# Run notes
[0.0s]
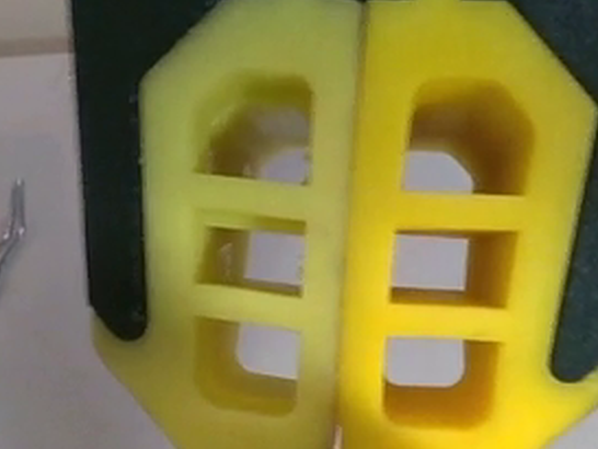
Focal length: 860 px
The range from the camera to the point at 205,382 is 85 mm.
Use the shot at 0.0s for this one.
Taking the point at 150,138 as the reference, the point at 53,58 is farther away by 630 mm.
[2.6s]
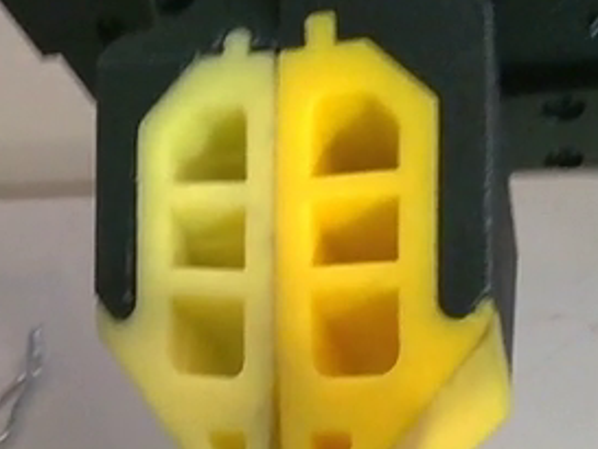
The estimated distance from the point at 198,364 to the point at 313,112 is 35 mm.
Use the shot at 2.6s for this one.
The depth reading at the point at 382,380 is 97 mm.
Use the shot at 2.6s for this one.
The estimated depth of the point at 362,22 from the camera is 105 mm.
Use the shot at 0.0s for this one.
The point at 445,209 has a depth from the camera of 76 mm.
